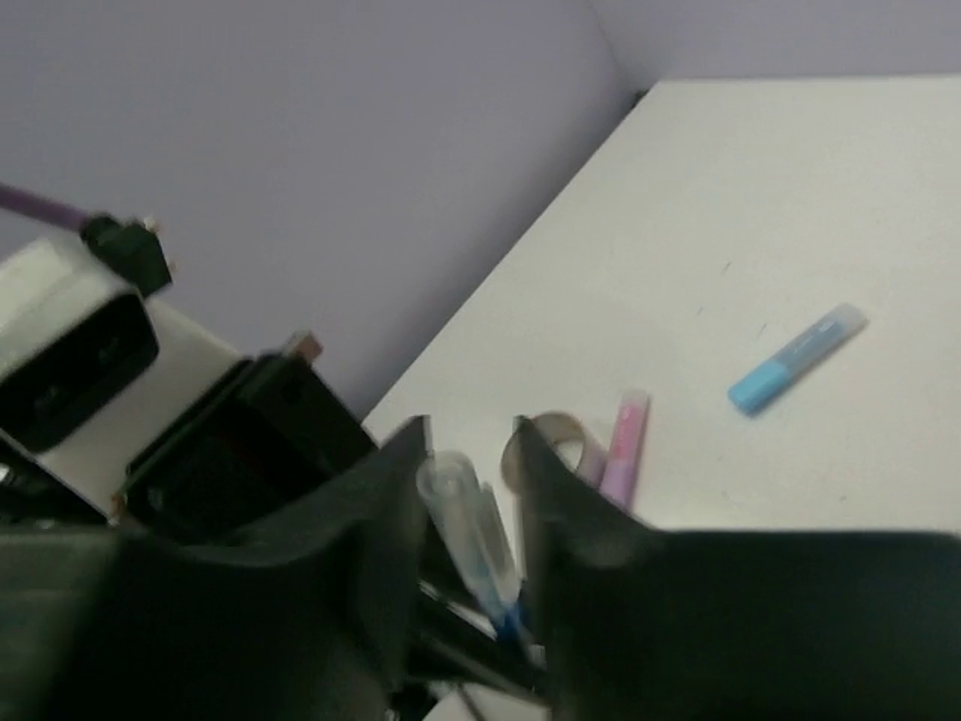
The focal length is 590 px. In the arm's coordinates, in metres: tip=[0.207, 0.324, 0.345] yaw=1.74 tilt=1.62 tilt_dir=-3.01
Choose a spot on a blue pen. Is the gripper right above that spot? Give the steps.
Blue pen: at (816, 344)
Where the gripper would land: (790, 708)
Error right in the image ≈ 0.101 m
Error up in the image ≈ 0.232 m
Image right, in the arm's axes = (cos(yaw), sin(yaw)) = (cos(1.74), sin(1.74)) = (-0.168, 0.986)
Image up, in the arm's axes = (-sin(yaw), cos(yaw)) = (-0.986, -0.168)
Move = error right * image right + error up * image up = 0.101 * (-0.168, 0.986) + 0.232 * (-0.986, -0.168) = (-0.246, 0.061) m
Target = tip + move = (0.207, 0.324) + (-0.246, 0.061) = (-0.039, 0.385) m
Distance to move = sqrt((-0.246)^2 + 0.061^2) = 0.253 m
Lined up (within 0.02 m)? 0.253 >= 0.02, so no
